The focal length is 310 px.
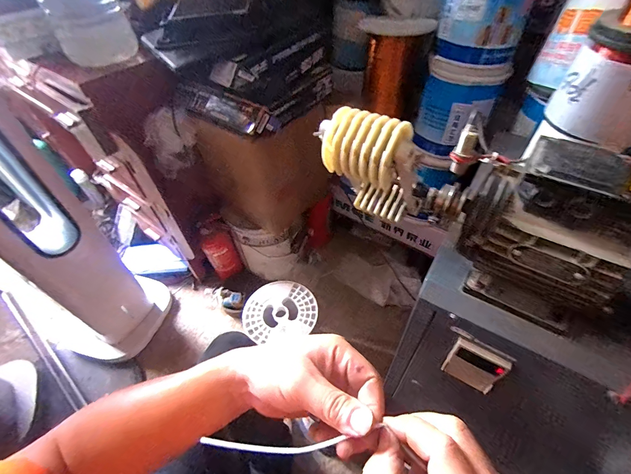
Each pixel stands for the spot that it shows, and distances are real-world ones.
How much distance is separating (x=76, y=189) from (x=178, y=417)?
1446 mm

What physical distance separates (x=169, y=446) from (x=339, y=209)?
915 millimetres

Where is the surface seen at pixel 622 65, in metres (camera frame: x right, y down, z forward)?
(0.377, -0.211, 0.383)

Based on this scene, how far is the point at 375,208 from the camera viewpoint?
0.533 meters

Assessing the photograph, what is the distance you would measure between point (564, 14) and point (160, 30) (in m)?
0.712

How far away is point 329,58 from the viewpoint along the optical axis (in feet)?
3.429

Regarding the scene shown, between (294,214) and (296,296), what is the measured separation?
0.904ft

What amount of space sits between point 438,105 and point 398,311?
0.676 m

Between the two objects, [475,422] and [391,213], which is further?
[475,422]

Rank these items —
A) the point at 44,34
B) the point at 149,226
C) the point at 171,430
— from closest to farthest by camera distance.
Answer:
the point at 171,430 → the point at 44,34 → the point at 149,226

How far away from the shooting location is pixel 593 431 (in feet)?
2.181

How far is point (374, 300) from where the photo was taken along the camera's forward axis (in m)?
1.136

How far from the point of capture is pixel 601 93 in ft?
1.319

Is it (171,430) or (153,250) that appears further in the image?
(153,250)

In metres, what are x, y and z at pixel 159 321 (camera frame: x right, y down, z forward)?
(-0.525, 0.282, 1.045)

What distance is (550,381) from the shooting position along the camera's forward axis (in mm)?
756

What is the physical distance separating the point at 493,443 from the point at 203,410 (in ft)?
2.710

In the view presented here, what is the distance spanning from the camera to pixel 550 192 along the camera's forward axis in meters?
0.321

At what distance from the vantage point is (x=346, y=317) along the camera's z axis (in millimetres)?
1152

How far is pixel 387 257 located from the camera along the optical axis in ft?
3.755

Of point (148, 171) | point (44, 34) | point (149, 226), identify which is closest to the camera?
point (44, 34)

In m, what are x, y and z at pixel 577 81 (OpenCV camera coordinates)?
(0.349, -0.206, 0.415)

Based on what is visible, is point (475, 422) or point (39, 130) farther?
point (39, 130)
